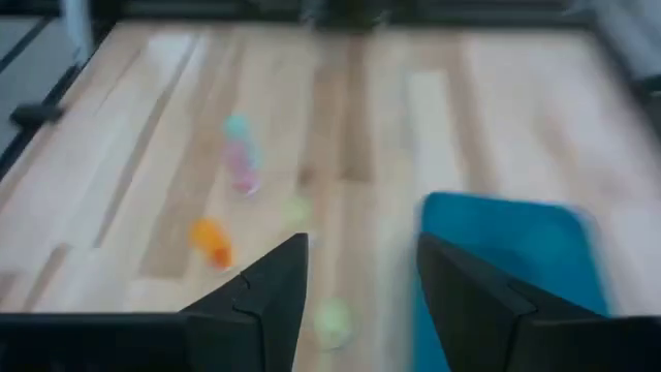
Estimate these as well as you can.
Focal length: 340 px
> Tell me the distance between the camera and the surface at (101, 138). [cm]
38.5
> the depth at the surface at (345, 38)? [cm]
48.5
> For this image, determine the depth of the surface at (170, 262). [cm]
30.2
